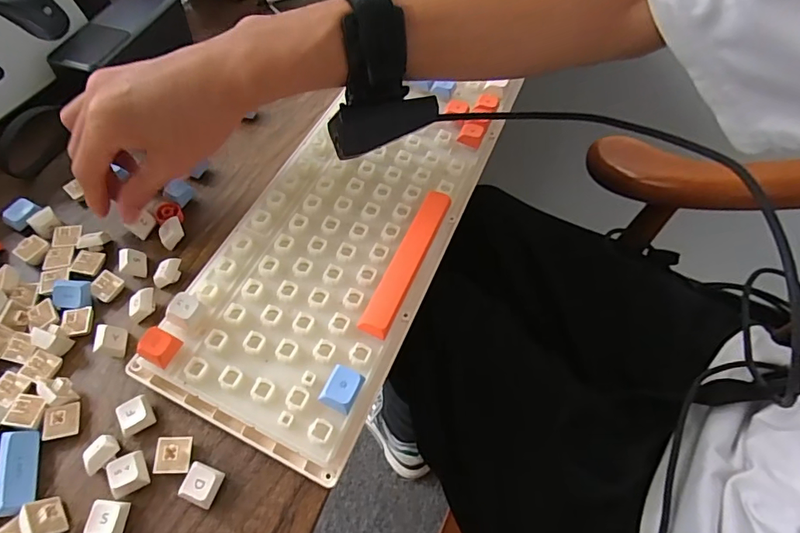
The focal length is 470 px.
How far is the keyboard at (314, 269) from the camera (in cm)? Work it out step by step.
Edge pixels: (476, 122), (301, 476)
Physical size ≈ 27.6 cm
Size in pixels = √((476 − 301)² + (476 − 122)²) = 395 px
Distance = focal length × physical size / size in pixels = 470 × 27.6 / 395 = 32.8 cm
